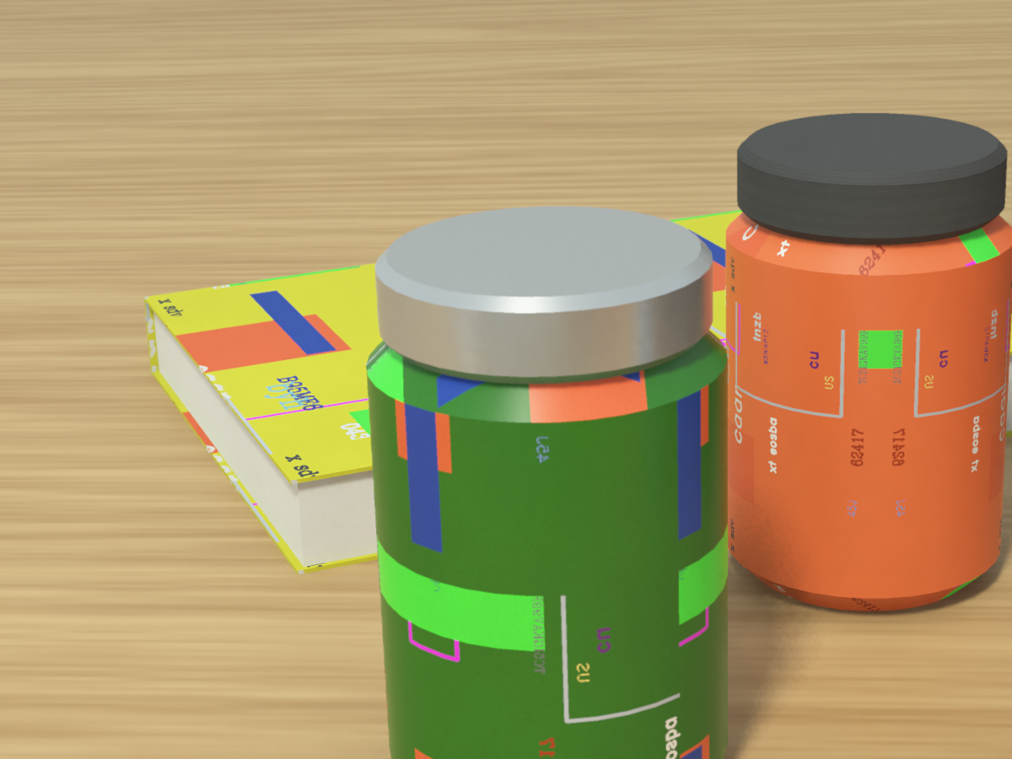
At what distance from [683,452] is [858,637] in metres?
0.11

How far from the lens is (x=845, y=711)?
16.70 inches

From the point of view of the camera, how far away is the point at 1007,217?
746 mm

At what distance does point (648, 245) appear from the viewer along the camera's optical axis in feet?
1.22

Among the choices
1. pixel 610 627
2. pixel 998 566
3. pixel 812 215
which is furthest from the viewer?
pixel 998 566

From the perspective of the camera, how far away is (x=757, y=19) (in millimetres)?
1099

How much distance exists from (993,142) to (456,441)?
0.16m

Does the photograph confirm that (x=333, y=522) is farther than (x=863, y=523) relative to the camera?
Yes

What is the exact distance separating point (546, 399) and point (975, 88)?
24.70 inches

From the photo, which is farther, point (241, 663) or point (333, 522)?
point (333, 522)

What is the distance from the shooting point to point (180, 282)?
70.8cm

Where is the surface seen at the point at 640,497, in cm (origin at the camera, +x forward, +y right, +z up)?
(35.9, 2.2, -2.0)

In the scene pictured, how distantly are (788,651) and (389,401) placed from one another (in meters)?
0.13

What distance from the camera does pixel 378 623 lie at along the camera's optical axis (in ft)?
1.53

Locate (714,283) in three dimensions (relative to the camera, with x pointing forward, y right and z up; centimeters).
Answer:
(61.0, 5.9, 2.7)

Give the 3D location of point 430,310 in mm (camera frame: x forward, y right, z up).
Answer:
(354, -12, 11)

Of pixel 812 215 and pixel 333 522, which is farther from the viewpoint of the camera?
pixel 333 522

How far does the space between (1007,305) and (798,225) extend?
5.0cm

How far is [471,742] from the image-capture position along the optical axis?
375 mm

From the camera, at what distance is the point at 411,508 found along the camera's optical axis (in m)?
0.37

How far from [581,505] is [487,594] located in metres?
0.02

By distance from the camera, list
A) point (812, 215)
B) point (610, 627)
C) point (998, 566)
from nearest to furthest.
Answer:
1. point (610, 627)
2. point (812, 215)
3. point (998, 566)

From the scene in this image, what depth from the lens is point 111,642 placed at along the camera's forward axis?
1.522 feet
